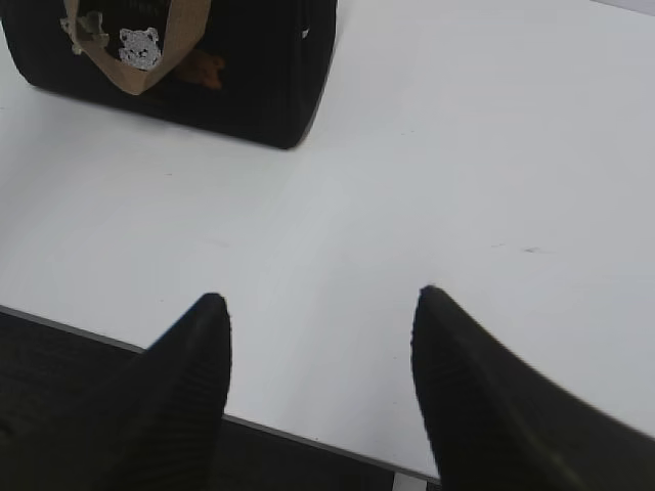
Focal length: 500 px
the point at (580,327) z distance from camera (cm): 35.9
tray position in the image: not in this picture
